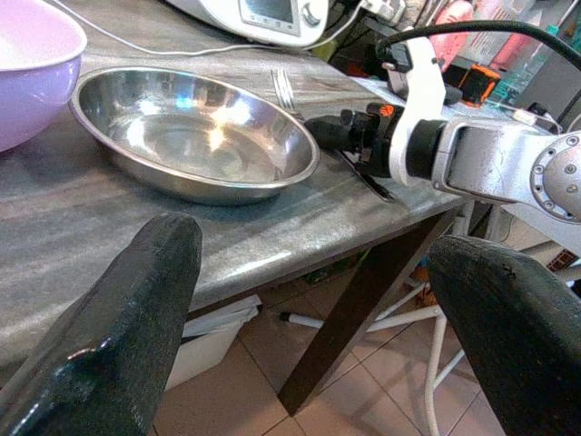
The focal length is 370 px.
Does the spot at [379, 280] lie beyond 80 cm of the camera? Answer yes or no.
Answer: no
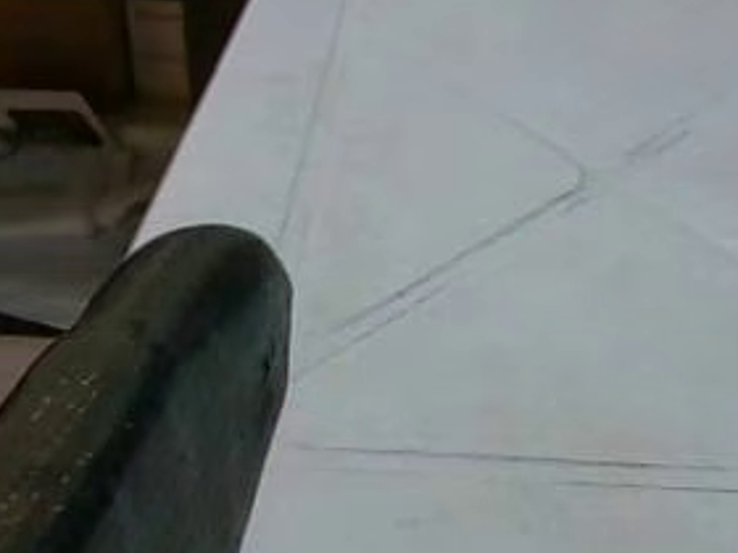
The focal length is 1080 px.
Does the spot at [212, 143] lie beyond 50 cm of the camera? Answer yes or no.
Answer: no
